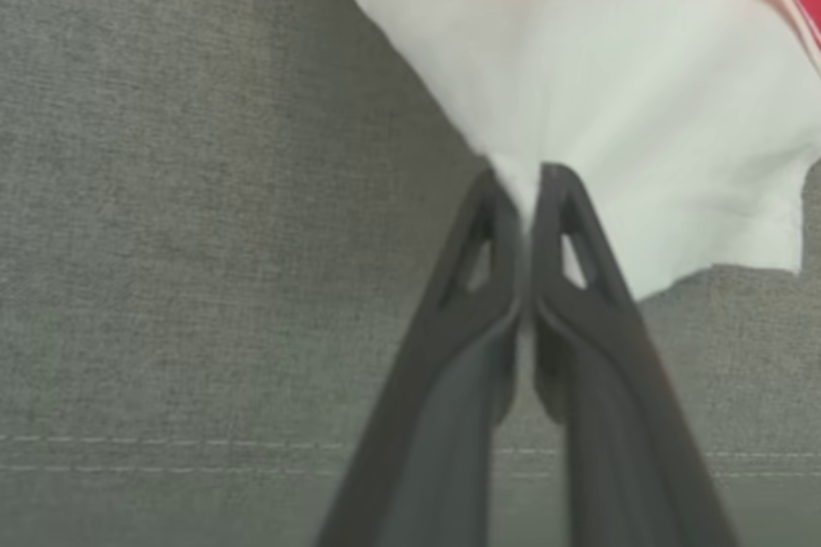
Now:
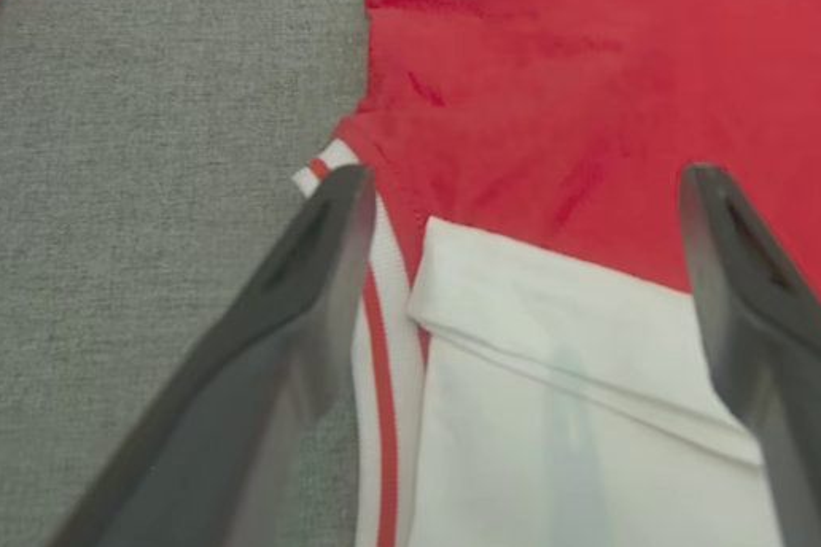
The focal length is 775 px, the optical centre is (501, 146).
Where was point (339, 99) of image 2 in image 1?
out of view
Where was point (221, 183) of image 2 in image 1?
out of view
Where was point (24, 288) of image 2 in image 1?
out of view
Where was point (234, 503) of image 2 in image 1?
on the gripper
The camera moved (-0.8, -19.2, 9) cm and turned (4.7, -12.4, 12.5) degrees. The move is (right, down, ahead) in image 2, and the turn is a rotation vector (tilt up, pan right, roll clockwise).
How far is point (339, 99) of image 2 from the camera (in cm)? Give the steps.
Match in image 1: out of view, so can't triangulate
Depth ≈ 20.3 cm
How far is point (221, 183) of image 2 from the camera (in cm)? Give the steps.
Match in image 1: out of view, so can't triangulate
Depth ≈ 18.9 cm
